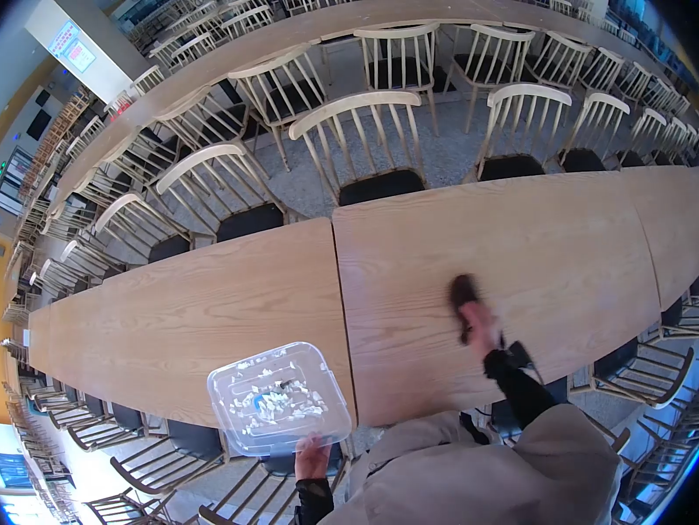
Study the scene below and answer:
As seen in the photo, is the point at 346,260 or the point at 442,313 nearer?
the point at 442,313

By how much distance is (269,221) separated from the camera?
119.9 cm

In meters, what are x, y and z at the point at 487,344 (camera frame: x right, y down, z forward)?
(0.334, 0.195, 0.564)

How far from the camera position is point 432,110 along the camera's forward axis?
1493 millimetres

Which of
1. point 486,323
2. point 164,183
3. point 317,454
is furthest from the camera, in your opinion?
point 164,183

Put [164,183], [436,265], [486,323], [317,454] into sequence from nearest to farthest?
[317,454] → [486,323] → [436,265] → [164,183]

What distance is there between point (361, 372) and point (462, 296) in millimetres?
320

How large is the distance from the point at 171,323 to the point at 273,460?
750 millimetres

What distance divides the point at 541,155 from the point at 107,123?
13.918 feet

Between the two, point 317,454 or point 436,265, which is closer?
point 317,454

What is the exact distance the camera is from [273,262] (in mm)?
772

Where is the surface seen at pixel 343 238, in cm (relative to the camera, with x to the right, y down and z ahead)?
(-1.8, -6.5, 74.1)

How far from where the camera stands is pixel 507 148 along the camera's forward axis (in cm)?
104.5

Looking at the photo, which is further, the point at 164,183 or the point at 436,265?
the point at 164,183

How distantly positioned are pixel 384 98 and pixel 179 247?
1285 millimetres

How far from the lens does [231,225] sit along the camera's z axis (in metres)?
1.24

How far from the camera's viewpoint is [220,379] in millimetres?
599

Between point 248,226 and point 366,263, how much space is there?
0.74m

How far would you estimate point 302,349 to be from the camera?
553mm

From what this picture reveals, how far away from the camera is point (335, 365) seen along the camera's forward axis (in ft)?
2.17

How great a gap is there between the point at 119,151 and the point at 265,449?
198.1 cm

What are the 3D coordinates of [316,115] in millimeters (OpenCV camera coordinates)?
(-103, -491, 798)

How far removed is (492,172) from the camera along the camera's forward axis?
4.740ft
